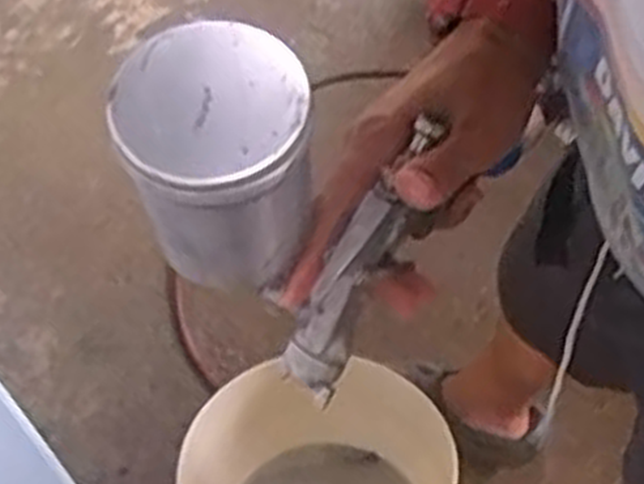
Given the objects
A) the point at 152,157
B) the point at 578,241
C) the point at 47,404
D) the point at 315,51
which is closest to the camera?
the point at 152,157

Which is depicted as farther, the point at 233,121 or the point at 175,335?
the point at 175,335

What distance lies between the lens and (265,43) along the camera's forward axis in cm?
40.5

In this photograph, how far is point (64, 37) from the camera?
216.3 centimetres

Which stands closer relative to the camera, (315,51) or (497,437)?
(497,437)

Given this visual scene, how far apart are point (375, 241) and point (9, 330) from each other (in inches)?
52.64

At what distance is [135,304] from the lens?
1711 millimetres

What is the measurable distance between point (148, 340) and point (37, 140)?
1.737 ft

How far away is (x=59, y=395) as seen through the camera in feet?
5.146

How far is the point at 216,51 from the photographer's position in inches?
16.02

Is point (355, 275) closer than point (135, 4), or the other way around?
point (355, 275)

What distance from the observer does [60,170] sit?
1.906 metres

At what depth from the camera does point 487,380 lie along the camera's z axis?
4.511ft

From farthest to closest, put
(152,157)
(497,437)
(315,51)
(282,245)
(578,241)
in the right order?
(315,51) > (497,437) > (578,241) > (282,245) > (152,157)

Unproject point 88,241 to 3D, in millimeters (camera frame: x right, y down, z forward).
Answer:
(-418, 0, 1805)

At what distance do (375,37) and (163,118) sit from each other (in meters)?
1.764

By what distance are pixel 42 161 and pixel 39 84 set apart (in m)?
0.220

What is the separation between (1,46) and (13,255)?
58.9 centimetres

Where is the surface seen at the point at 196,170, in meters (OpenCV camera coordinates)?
(-0.047, -0.027, 0.380)

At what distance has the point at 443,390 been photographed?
1378 mm

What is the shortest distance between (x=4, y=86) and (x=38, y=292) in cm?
54.3

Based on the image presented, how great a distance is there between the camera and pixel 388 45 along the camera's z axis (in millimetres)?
2093

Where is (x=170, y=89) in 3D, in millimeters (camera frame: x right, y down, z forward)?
(-60, -60, 400)
